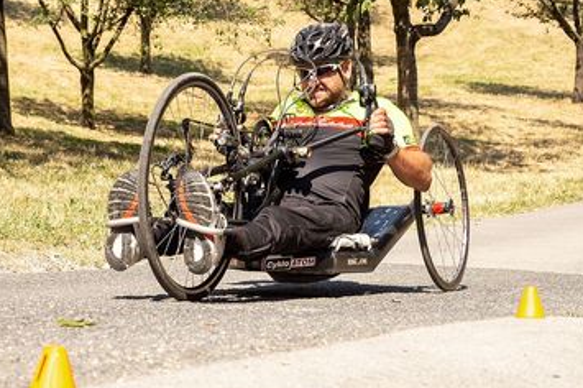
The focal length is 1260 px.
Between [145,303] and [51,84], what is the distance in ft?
132

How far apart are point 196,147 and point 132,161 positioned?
19.3 metres

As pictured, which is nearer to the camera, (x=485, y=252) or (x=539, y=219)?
(x=485, y=252)

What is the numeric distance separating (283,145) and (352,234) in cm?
78

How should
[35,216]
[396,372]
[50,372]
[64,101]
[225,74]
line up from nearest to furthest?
[50,372]
[396,372]
[35,216]
[64,101]
[225,74]

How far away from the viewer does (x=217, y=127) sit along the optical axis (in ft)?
27.6

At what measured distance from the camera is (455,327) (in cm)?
752

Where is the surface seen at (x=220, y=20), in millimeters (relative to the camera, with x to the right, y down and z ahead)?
(-2825, -6930, 50489)

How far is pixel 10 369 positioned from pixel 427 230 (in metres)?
5.05

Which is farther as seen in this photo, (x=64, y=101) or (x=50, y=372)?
(x=64, y=101)

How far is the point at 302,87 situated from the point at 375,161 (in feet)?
2.38

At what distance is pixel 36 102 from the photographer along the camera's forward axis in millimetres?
42952

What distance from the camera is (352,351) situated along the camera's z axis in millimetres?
6486

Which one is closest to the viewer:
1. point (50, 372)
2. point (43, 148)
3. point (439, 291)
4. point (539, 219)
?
point (50, 372)

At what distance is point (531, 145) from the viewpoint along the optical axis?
43.2 metres

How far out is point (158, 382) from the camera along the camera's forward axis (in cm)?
548

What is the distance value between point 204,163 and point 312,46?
1.10m

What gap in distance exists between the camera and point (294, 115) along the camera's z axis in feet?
29.1

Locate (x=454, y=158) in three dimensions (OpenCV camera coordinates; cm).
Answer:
(133, -29, 1030)

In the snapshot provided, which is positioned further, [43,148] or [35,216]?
[43,148]

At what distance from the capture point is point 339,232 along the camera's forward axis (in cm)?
867

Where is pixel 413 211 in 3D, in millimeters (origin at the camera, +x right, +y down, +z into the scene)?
(914, 130, 9494)

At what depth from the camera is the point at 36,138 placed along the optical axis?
30.4 meters
